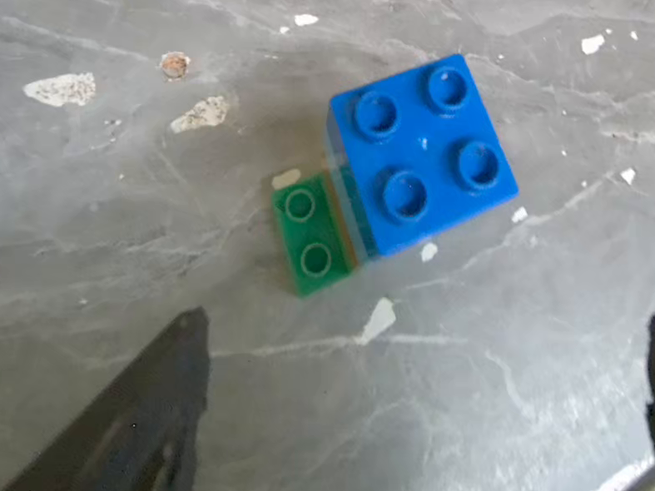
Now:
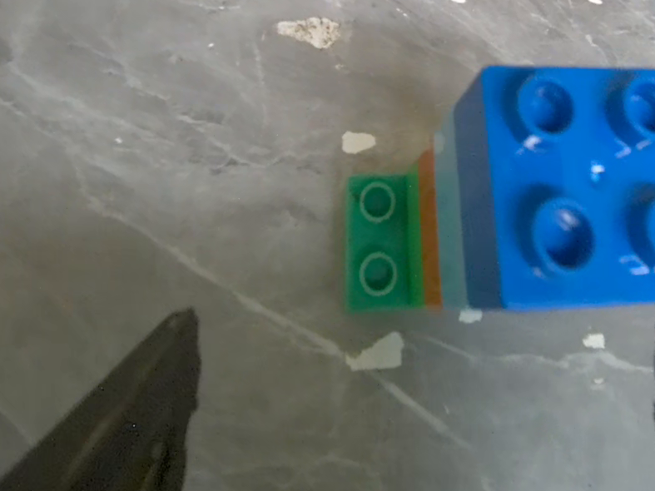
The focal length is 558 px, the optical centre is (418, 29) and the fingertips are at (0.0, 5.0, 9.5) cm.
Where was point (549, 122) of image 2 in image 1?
[383, 123]
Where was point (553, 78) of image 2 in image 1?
[378, 91]
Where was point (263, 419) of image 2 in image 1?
[316, 421]
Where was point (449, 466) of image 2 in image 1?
[460, 360]
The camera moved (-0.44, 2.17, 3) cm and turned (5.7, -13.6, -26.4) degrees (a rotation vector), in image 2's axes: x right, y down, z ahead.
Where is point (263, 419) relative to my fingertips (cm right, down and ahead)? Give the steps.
In image 1: (316, 421)
Lens distortion: small
Corrected for the turn = (316, 421) rotated by (-5.7, 13.6, 26.4) degrees = (264, 424)
Parallax in y = 424 - 419 = 5 px, too small to triangulate
Depth: about 14.1 cm
Right of the camera: about -3.9 cm
Down from the camera: about 9.2 cm
From the fingertips = (right, down, depth) - fingertips = (-3.9, 9.2, 14.1) - (0.0, 5.0, 9.5) = (-3.9, 4.2, 4.6) cm
If I closed now, would that point be between the fingertips? no
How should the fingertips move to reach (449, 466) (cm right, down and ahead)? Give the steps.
In image 1: (460, 360)
Lens distortion: small, but non-square pixels can throw off triangulation
Depth: about 14.4 cm
Right of the camera: about 0.8 cm
Down from the camera: about 10.6 cm
From the fingertips = (right, down, depth) - fingertips = (0.8, 10.6, 14.4) - (0.0, 5.0, 9.5) = (0.8, 5.6, 4.9) cm
If I closed now, would that point be between the fingertips? no
